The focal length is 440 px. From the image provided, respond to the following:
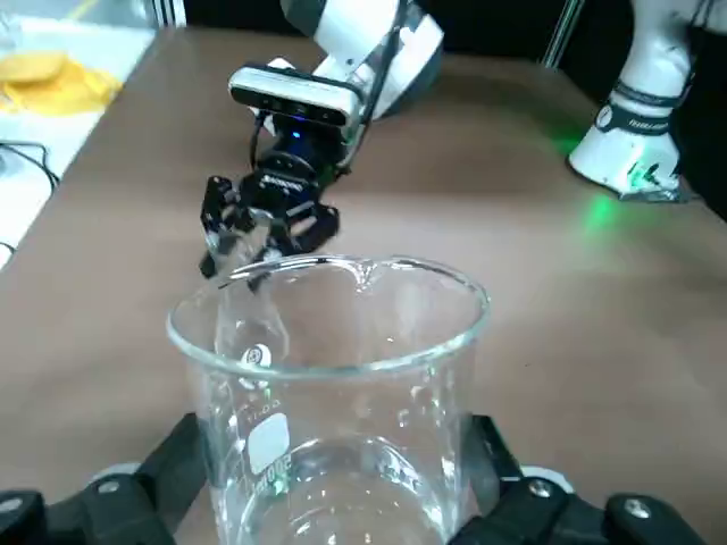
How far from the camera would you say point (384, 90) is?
0.440 metres

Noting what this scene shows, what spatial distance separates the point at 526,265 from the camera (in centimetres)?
68.2

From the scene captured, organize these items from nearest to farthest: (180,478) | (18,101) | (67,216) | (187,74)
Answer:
(180,478) < (67,216) < (18,101) < (187,74)

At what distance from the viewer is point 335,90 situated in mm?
389

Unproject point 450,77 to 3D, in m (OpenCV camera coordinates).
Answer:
(0.232, -0.550, 1.200)

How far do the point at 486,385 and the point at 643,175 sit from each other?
614 millimetres

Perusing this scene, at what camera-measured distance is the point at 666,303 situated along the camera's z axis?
2.168 feet

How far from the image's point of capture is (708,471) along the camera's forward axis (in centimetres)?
47.5

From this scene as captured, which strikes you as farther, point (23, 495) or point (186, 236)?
point (186, 236)

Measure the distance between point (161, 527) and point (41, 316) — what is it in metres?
0.543

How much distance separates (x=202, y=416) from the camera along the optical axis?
141mm

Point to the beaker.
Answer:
(331,397)

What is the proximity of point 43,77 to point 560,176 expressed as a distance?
1.038 m

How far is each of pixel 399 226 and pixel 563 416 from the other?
0.361 metres

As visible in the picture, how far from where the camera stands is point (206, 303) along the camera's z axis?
0.188m

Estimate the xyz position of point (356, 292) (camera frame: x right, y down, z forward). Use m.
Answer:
(-0.005, 0.007, 0.217)

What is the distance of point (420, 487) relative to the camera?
0.189m
